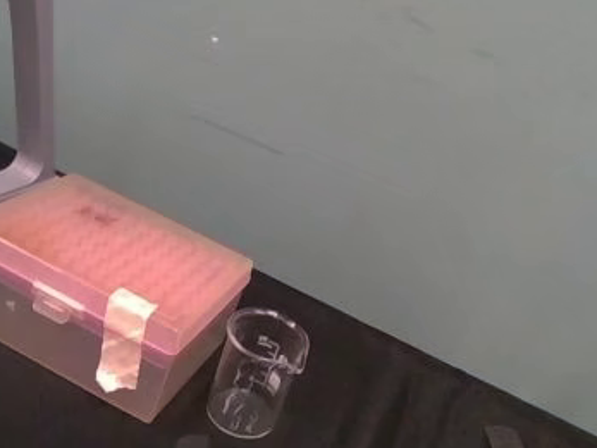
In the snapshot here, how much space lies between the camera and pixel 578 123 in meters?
0.613

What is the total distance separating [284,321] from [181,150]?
46.7 cm

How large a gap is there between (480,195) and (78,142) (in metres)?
0.464

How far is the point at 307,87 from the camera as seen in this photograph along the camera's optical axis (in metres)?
0.685

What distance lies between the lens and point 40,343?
0.309 m

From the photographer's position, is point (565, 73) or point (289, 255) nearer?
point (565, 73)

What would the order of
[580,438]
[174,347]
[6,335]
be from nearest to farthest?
[174,347] < [6,335] < [580,438]

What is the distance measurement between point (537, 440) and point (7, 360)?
28.6cm

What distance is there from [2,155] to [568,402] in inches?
23.43

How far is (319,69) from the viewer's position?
2.215ft

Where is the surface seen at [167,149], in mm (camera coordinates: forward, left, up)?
(763, 147, 84)

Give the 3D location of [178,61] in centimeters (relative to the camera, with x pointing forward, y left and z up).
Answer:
(72.1, 12.8, 17.4)

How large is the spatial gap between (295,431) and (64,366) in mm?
113

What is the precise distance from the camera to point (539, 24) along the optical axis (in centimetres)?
59.6

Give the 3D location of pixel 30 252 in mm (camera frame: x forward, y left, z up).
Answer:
(299, 118, -12)

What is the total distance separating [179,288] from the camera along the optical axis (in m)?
0.317

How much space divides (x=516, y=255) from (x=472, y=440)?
34.0cm

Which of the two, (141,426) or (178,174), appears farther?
(178,174)

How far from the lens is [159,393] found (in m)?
0.297

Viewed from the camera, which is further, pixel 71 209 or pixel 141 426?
pixel 71 209

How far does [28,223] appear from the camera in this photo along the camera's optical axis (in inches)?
12.55

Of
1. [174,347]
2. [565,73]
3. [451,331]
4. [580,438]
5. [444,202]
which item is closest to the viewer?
[174,347]

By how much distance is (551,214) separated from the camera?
65.0 centimetres
